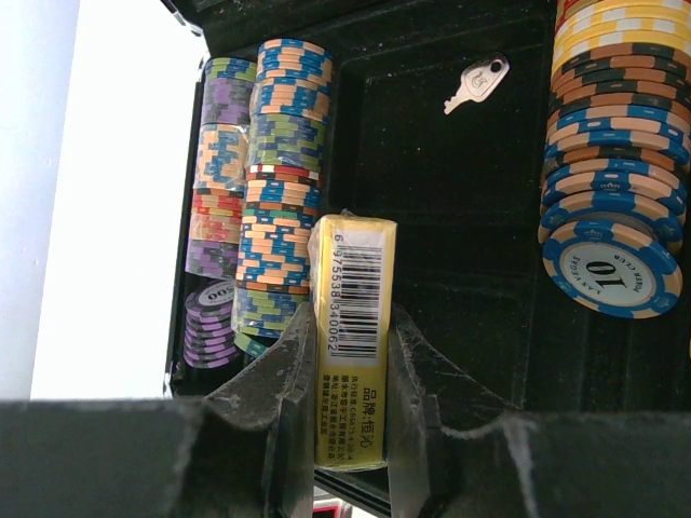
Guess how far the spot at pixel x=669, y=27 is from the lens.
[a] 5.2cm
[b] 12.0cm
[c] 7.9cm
[b]
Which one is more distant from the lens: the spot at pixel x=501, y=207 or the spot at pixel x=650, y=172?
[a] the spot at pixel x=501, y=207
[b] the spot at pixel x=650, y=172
[a]
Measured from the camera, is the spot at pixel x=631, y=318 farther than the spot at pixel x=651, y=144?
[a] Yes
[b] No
[a]
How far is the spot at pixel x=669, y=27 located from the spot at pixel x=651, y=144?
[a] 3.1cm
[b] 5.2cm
[a]
